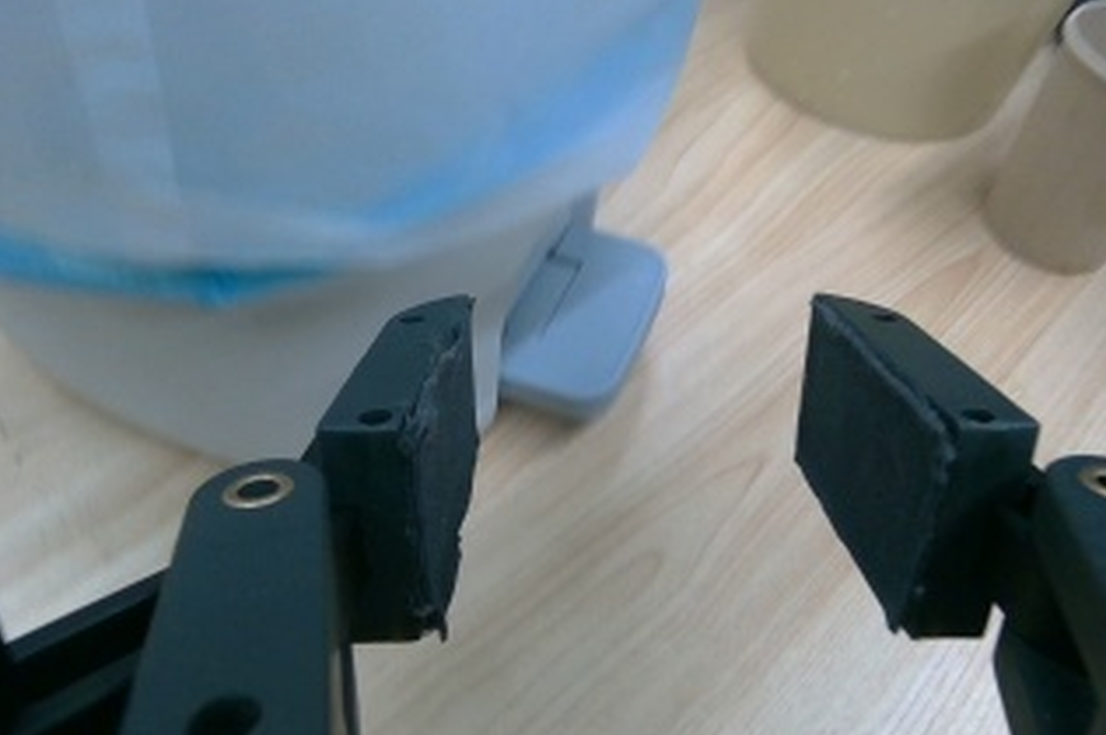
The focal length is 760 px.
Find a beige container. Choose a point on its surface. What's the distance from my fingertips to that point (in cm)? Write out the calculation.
Where the fingertips would meet: at (621, 345), depth ~ 10.8 cm
Beige container: at (894, 40), depth ~ 31.9 cm
Forward = object depth - fingertip depth = 31.9 - 10.8 = 21.1 cm
Right of the fingertips ~ 12.4 cm
Down from the fingertips ~ -13.8 cm
Straight-line distance = sqrt(forward**2 + right**2 + down**2) = sqrt(21.1**2 + 12.4**2 + (-13.8)**2) = 28.1 cm
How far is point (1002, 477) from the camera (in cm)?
7.8
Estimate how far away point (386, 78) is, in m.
0.115
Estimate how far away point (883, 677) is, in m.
0.210
